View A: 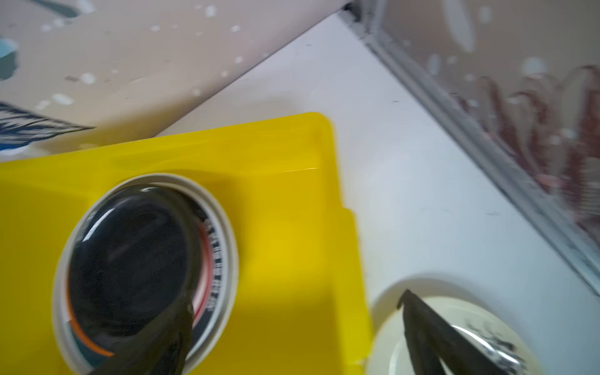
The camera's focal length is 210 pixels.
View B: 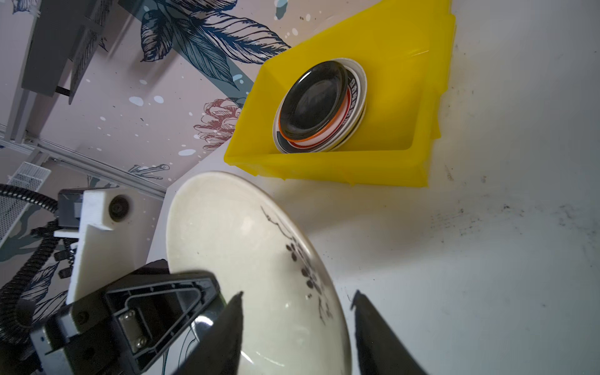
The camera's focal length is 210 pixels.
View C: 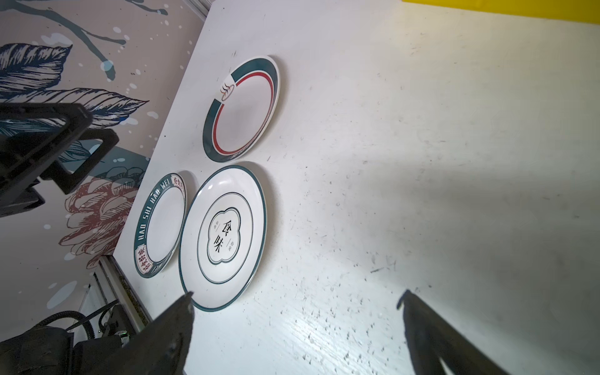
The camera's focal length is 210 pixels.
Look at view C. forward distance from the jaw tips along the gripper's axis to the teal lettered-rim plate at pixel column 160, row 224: 281 millimeters
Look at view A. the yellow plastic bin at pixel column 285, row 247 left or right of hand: left
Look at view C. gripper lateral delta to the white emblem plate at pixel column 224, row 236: left: 103 millimeters
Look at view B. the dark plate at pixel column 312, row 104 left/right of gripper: right
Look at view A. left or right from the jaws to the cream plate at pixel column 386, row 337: right
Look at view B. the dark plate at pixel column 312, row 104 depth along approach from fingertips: 360 millimeters
